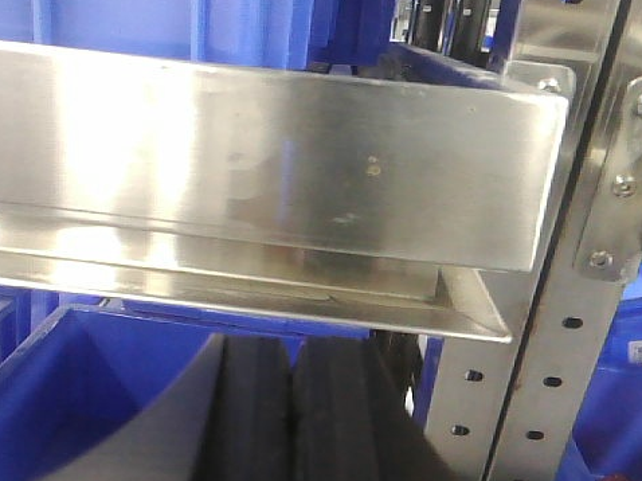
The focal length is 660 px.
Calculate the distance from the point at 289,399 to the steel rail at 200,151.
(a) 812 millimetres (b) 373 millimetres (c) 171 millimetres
c
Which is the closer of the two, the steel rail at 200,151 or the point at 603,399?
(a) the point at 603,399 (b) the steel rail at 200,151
b
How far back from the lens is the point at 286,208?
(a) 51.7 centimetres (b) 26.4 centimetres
b
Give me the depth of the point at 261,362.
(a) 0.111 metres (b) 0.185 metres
a
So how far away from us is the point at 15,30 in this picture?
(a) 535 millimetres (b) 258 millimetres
b
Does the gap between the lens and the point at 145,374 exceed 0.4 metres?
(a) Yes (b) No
a
